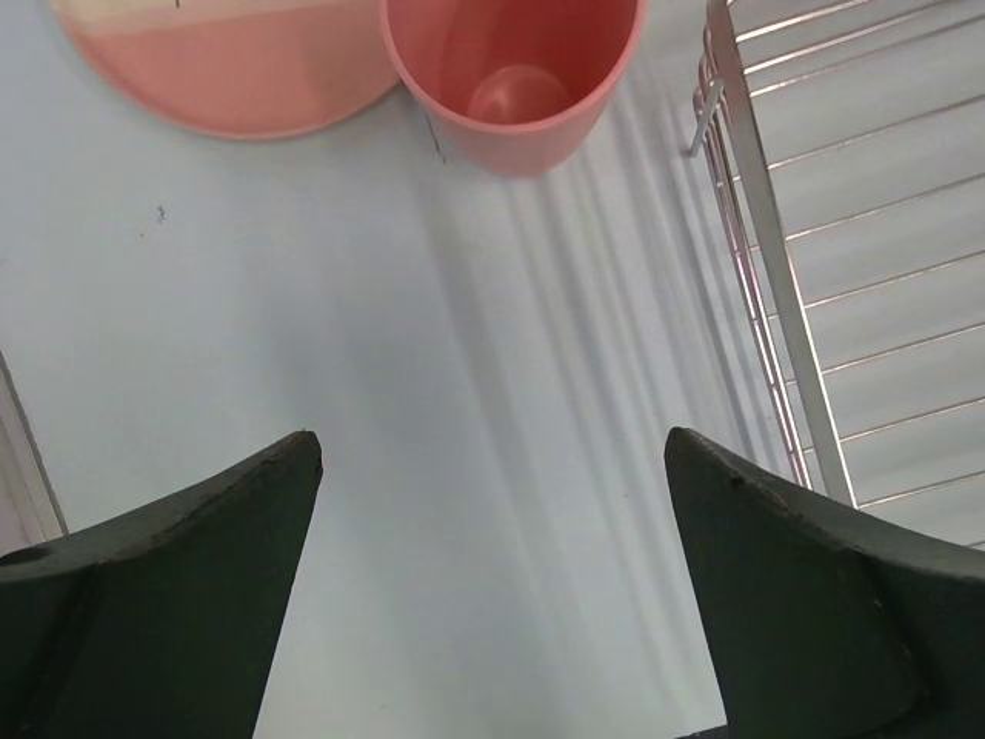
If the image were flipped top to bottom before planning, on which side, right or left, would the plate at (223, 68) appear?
left

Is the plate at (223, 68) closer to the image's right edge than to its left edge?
no

